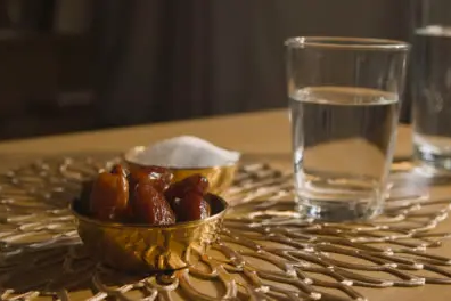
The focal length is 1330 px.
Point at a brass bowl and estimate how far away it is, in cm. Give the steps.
Pixel: (148, 240)
Edge pixels: (83, 243), (218, 235)
Span in pixels = √((218 - 83)² + (243 - 235)²) = 135 px
Physical span ≈ 8.1 cm
Distance from the camera = focal length × physical span / span in pixels = 1330 × 8.1 / 135 = 79.8 cm
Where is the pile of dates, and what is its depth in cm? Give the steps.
Pixel: (146, 196)
Edge pixels: (82, 195), (205, 198)
Span in pixels = √((205 - 82)² + (198 - 195)²) = 123 px
Physical span ≈ 7.5 cm
Distance from the camera = focal length × physical span / span in pixels = 1330 × 7.5 / 123 = 81.1 cm
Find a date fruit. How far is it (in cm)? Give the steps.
Pixel: (109, 195)
Edge pixels: (104, 219), (117, 165)
Span in pixels = √((117 - 104)² + (219 - 165)²) = 56 px
Physical span ≈ 3.3 cm
Distance from the camera = focal length × physical span / span in pixels = 1330 × 3.3 / 56 = 78.4 cm
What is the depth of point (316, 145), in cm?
96.1
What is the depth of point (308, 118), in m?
0.962
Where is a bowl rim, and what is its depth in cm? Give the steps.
Pixel: (148, 225)
Edge pixels: (76, 218), (223, 216)
Span in pixels = √((223 - 76)² + (218 - 216)²) = 147 px
Physical span ≈ 9.0 cm
Distance from the camera = focal length × physical span / span in pixels = 1330 × 9.0 / 147 = 81.4 cm
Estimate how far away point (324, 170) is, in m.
0.961
